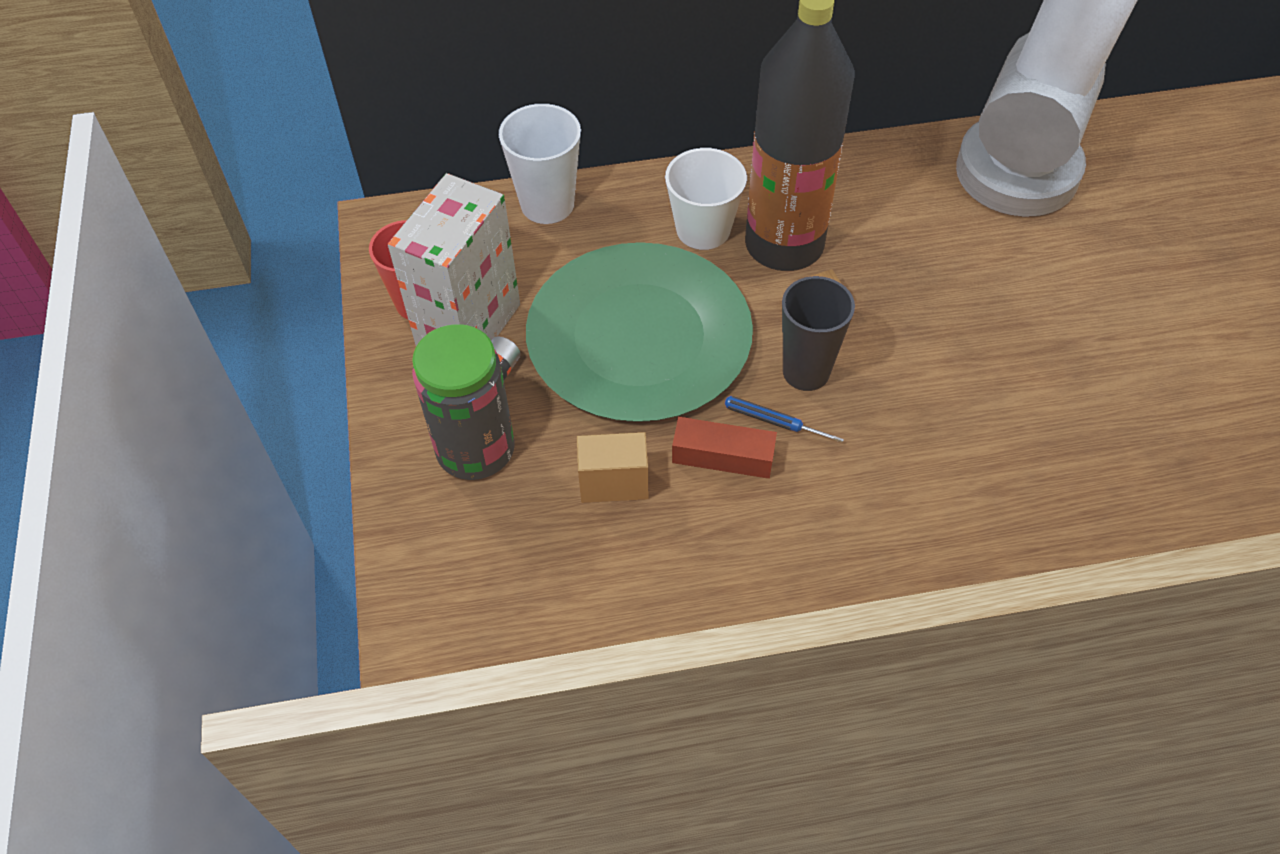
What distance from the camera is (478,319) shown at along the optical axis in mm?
1172

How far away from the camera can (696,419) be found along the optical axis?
113.2 centimetres

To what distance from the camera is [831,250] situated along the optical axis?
1.292 m

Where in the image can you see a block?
(723, 447)

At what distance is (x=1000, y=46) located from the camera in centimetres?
168.6

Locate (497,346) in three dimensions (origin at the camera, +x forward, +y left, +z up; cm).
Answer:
(118.2, 14.3, 8.1)

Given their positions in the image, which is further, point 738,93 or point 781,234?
point 738,93

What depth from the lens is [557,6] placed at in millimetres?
1501

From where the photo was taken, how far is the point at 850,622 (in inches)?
25.10

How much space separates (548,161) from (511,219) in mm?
117

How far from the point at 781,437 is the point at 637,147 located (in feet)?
2.355

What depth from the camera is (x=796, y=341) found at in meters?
1.119

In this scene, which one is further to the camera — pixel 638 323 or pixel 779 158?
pixel 638 323

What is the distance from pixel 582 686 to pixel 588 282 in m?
0.702

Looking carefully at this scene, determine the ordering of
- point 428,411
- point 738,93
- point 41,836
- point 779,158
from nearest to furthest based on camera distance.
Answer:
point 41,836 → point 428,411 → point 779,158 → point 738,93

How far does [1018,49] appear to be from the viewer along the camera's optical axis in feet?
4.145

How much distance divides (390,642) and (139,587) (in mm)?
272

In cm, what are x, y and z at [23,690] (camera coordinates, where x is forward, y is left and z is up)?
(85.8, 44.8, -19.2)
